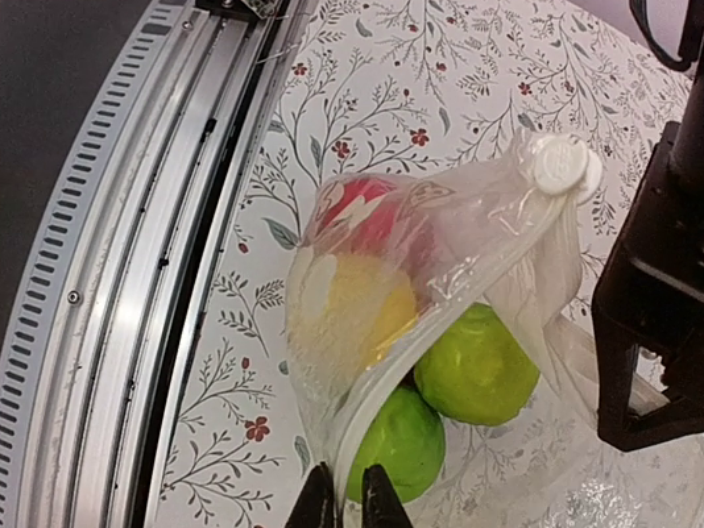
estimated depth of point (x=124, y=236) (centimetres):
31.7
more remote of point (x=189, y=319) and point (x=455, y=65):
point (x=455, y=65)
viewer distance to point (x=659, y=120) (centimetres):
51.5
lens-to-point (x=62, y=510) distance (centimetres):
25.2
point (x=702, y=96) distance to camera (centimetres):
6.7
point (x=124, y=236) to point (x=189, y=319) dist (centimetres):
8.3
